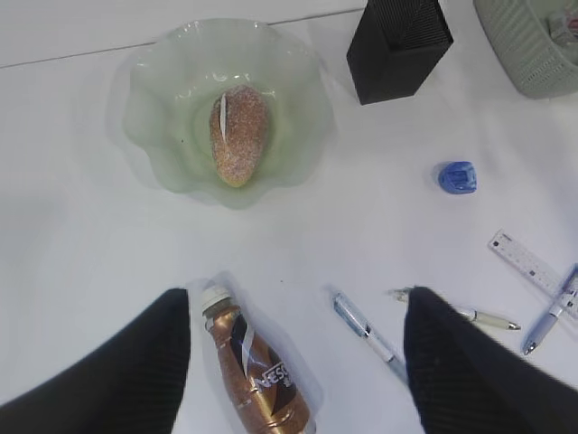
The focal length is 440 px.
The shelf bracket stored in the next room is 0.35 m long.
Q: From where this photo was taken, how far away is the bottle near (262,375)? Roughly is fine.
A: Approximately 40 cm
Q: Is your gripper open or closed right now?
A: It is open
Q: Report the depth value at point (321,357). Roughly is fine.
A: Approximately 46 cm
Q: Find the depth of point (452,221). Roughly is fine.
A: Approximately 52 cm
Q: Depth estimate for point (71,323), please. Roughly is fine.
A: Approximately 44 cm
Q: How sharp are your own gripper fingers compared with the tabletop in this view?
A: The gripper fingers are dark and blurry, while the tabletop is fairly clear.
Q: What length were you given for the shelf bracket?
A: The shelf bracket is 0.35 m long.
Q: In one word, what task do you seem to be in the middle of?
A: Tidying
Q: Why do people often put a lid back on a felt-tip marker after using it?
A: They put the lid back on so the ink doesn't dry out.
